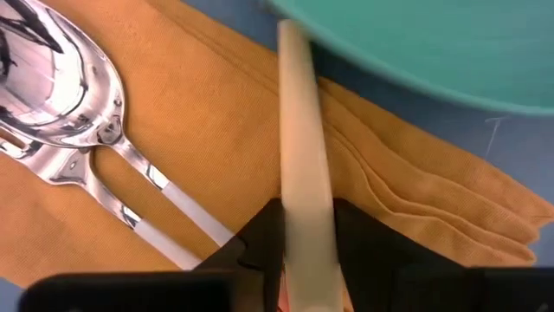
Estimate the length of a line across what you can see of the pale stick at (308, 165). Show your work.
Real size ≈ 1.6 cm
Endpoints: (281, 169), (327, 163)
Size in the image = √((327 - 281)² + (169 - 163)²) = 46 px
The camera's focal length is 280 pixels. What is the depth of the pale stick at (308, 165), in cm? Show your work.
Depth = focal length × real size / size in the image = 280 × 1.6 / 46 = 9.7 cm
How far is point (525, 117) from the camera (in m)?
0.110
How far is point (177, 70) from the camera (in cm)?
10.4
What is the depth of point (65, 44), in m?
0.100
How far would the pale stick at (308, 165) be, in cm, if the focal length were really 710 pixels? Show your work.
Depth = focal length × real size / size in the image = 710 × 1.6 / 46 = 24.7 cm
